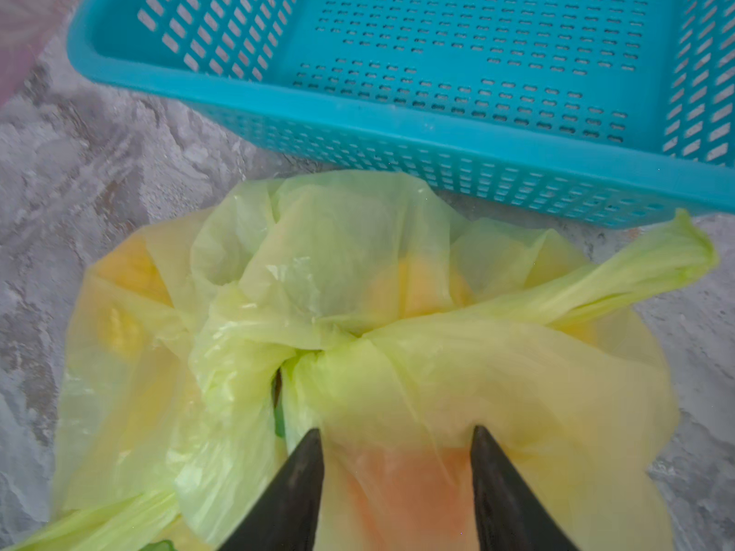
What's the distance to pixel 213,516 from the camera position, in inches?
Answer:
4.3 inches from the camera.
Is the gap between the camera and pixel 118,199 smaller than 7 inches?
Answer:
no
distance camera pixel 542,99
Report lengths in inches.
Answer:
About 8.1 inches from the camera.
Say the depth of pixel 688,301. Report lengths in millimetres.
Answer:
About 164 millimetres from the camera.
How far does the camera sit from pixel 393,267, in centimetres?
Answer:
Depth: 12.3 centimetres.
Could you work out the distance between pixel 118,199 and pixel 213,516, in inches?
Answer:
It's about 10.8 inches.
